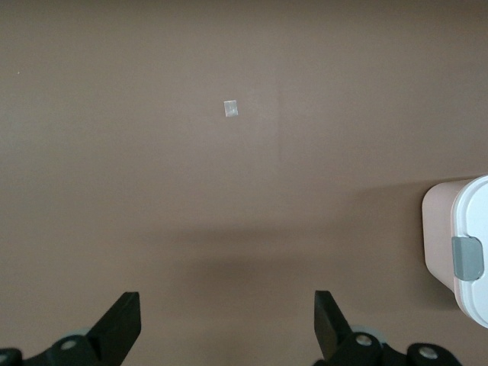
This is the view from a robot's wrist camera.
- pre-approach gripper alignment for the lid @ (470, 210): right by 0.335 meters, up by 0.005 meters
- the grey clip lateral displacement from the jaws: right by 0.331 meters
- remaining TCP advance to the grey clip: 0.259 meters
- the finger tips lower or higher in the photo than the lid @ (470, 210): lower
